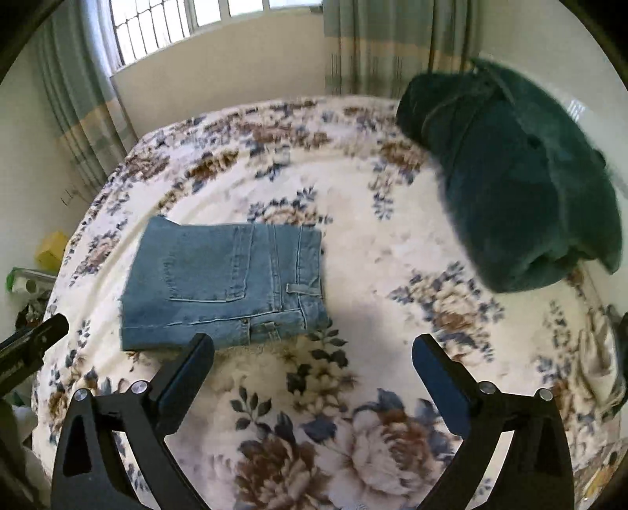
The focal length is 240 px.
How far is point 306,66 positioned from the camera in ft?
2.556

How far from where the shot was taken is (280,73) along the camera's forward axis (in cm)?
79.3

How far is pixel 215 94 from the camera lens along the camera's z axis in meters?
0.807

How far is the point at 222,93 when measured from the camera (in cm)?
80.9

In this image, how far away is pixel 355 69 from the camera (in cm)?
74.5

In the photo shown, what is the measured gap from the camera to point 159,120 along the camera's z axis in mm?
814

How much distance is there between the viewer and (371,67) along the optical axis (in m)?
0.739

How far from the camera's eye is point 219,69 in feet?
2.338
